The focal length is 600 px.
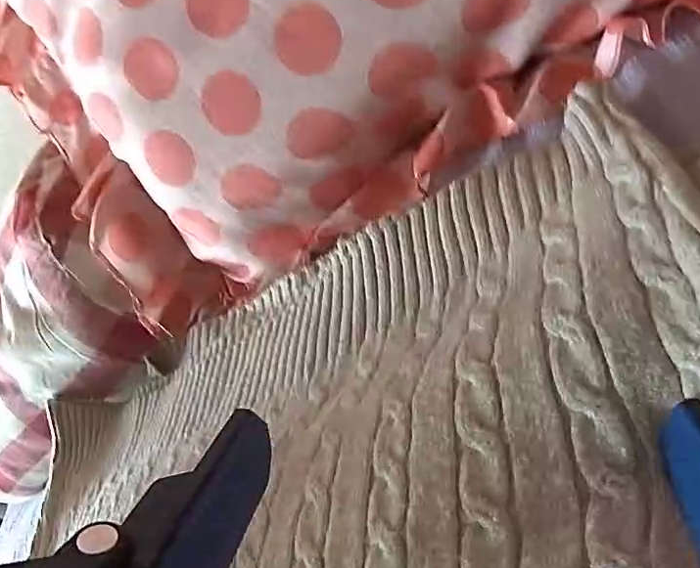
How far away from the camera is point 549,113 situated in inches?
8.31

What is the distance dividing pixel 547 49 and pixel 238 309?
19.4cm

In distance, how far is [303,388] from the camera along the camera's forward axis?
0.727 feet

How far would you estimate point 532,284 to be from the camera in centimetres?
15.6

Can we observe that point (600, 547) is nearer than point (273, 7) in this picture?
Yes

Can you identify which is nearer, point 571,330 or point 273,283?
point 571,330

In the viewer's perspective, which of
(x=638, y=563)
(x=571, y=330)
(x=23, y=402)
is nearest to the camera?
(x=638, y=563)

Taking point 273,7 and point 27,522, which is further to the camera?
point 27,522

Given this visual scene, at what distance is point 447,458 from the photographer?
13.8cm

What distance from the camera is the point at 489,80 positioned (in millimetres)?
230

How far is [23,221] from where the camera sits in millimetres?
324

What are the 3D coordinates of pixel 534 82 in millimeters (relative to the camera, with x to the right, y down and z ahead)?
(71, -80, 220)

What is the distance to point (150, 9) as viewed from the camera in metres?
0.21

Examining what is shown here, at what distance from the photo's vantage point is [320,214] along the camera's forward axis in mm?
273

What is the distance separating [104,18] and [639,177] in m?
0.21

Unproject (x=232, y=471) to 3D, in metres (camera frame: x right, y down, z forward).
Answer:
(-0.021, 0.033, 0.101)

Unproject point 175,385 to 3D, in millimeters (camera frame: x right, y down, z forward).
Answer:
(-99, 56, 324)

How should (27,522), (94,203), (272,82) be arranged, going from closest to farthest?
1. (272,82)
2. (94,203)
3. (27,522)

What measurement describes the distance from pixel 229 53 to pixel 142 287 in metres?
0.15

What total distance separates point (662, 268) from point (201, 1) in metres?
0.19

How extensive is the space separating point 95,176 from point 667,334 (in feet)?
0.93

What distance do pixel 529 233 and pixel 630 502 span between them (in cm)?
9.3

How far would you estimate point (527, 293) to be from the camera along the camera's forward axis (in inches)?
6.09
